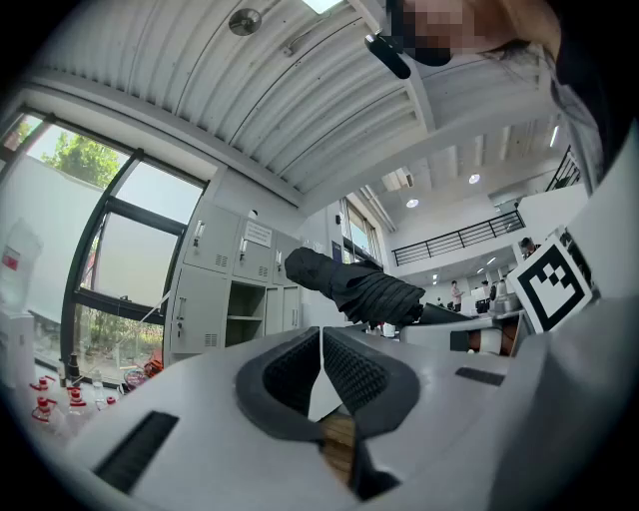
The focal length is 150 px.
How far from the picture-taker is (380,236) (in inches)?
231.54

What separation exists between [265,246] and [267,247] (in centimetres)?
1.9

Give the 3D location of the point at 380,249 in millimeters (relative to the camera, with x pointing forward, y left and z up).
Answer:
(5702, -2414, 246)

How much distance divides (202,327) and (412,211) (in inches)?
297.85

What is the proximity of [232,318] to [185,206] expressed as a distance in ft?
4.440

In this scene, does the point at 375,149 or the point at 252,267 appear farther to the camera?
the point at 375,149

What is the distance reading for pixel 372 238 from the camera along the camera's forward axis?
219.25 inches

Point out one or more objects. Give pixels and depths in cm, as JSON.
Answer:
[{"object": "umbrella", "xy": [354, 288], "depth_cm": 19.6}]

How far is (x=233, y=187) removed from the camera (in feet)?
4.697

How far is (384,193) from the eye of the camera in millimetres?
5202

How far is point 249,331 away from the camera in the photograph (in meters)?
1.015

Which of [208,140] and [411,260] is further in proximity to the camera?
[411,260]

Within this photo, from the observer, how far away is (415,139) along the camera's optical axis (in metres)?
1.157

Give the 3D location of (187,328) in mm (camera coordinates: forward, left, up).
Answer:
(540, 634, -354)

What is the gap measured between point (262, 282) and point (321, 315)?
0.601 meters

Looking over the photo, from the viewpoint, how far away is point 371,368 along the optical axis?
2.41 inches

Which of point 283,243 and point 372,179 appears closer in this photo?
point 283,243

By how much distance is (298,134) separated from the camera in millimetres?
1355
